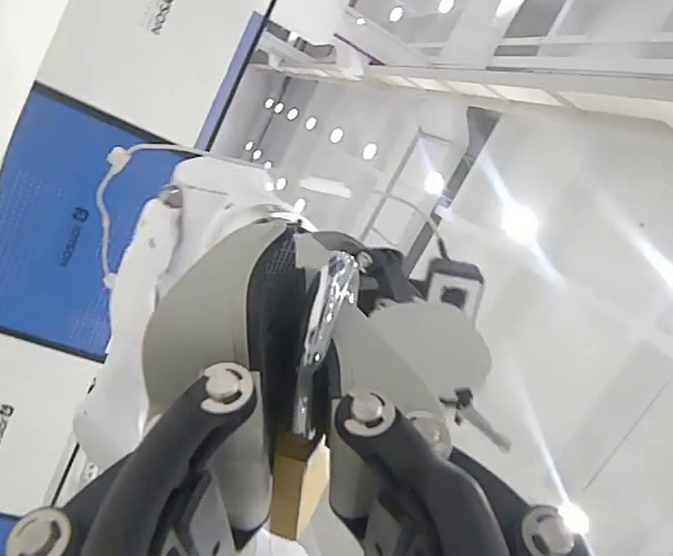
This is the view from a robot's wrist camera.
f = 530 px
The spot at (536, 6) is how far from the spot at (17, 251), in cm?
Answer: 807.9 cm
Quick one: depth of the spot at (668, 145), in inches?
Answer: 273.6 in
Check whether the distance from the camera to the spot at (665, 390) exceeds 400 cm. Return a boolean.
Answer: true
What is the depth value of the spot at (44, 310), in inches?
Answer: 135.5 in
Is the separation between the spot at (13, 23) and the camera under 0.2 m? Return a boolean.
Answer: false
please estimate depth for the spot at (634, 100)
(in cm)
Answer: 636.4 cm
